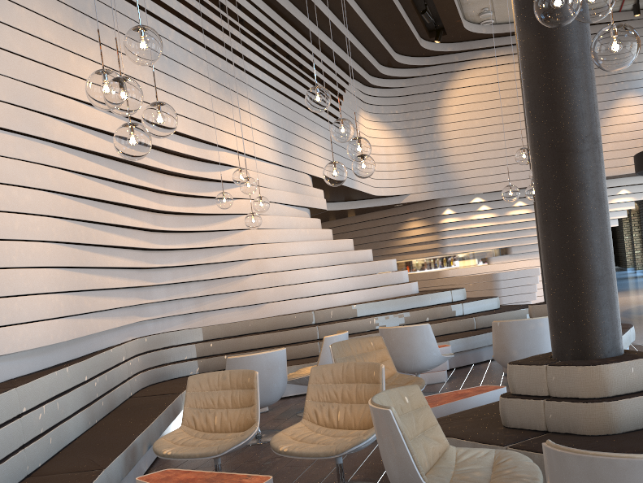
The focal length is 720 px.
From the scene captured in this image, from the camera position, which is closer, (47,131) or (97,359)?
(47,131)

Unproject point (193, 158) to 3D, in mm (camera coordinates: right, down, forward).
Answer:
(-1351, -862, 7614)

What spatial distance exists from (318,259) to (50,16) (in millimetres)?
4866

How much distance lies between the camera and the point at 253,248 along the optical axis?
28.2ft

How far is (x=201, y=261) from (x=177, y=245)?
47 centimetres

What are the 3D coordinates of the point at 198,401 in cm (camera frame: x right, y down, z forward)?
(-84, 109, 481)

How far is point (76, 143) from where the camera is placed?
18.0ft

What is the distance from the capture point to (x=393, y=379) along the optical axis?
5.95 m

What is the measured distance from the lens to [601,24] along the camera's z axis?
1597cm

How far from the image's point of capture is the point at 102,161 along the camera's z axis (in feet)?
19.4

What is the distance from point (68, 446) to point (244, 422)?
50.0 inches

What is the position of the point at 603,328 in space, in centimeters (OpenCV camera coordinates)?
(151, 47, 384)

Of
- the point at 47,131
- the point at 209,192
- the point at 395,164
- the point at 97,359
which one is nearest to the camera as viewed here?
the point at 47,131

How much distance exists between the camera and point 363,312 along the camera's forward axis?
9.17 meters

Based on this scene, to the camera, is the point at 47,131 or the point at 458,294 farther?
the point at 458,294

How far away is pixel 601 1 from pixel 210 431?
346 cm

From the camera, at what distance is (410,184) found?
16175 millimetres

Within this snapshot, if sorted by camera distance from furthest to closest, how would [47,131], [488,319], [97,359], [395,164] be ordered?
[395,164], [488,319], [97,359], [47,131]

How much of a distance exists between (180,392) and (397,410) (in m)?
3.99

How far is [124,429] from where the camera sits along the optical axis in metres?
5.18

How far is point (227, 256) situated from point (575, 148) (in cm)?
511

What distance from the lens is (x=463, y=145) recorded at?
16.1m

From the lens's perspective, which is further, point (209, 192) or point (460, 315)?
point (460, 315)
